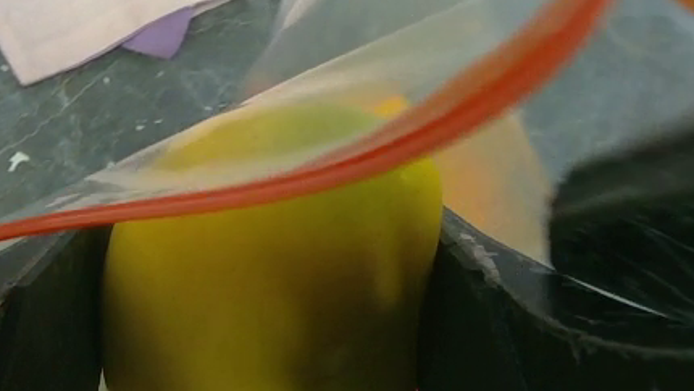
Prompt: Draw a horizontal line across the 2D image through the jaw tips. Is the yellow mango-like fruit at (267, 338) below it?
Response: Yes.

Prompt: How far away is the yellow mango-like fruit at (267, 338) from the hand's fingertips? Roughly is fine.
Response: 0.05 m.

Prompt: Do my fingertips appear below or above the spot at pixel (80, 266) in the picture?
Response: Above.

